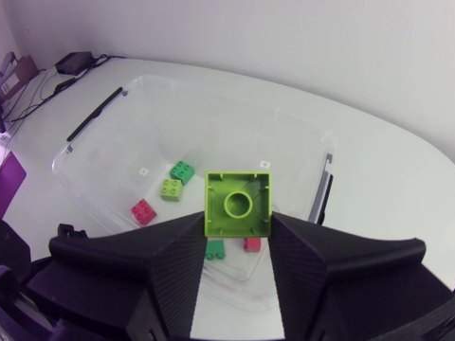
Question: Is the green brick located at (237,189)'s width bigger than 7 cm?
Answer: no

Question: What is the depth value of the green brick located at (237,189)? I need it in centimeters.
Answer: 10.7 cm or so.

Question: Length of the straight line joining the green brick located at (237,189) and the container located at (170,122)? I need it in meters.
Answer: About 0.241 m.

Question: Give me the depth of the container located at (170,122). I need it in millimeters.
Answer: It's about 312 mm away.

